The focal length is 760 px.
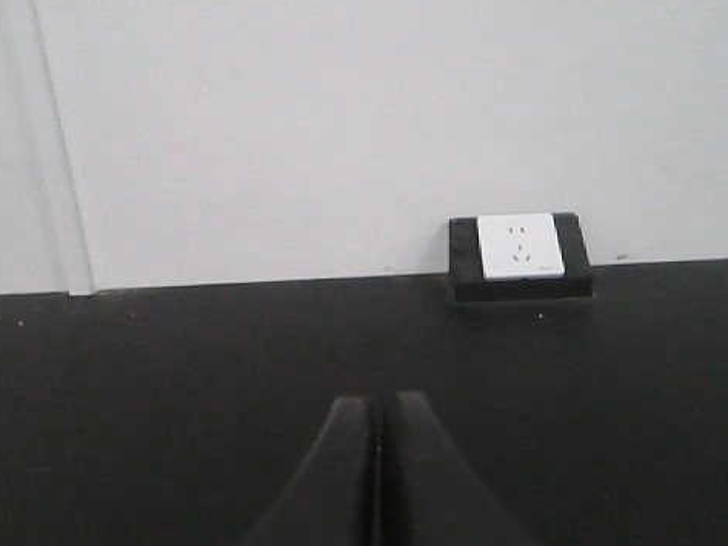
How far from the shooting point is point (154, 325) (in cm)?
79.9

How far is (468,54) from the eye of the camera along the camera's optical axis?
793 mm

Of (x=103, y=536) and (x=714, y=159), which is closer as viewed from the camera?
(x=103, y=536)

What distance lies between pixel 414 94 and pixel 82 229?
40.7 centimetres

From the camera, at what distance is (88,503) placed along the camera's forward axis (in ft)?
1.770

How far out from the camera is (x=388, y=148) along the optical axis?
2.742 ft

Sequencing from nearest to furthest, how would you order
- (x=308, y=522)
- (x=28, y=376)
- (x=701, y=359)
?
(x=308, y=522) < (x=701, y=359) < (x=28, y=376)

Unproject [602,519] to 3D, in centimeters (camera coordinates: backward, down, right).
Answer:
(-49.3, 16.0, 15.6)

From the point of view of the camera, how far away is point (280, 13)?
77.6 cm

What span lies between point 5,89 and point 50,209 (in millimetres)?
136

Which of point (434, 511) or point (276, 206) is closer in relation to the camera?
point (434, 511)

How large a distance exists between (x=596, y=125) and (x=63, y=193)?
596 millimetres

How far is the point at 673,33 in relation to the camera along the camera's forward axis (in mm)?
782

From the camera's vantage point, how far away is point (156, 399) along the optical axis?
0.664m

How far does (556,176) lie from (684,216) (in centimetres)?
16.0

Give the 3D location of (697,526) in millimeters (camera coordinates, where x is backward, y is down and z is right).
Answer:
(-481, 162, 213)

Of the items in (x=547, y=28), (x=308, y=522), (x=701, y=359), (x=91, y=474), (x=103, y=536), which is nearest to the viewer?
(x=308, y=522)

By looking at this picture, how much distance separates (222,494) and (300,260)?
0.391 m

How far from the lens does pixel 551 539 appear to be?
0.480 metres

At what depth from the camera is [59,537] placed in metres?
0.511

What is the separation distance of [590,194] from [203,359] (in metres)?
0.466

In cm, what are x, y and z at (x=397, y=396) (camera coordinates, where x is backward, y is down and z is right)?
(-64.5, 10.5, 3.0)

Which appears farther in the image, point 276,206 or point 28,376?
point 276,206
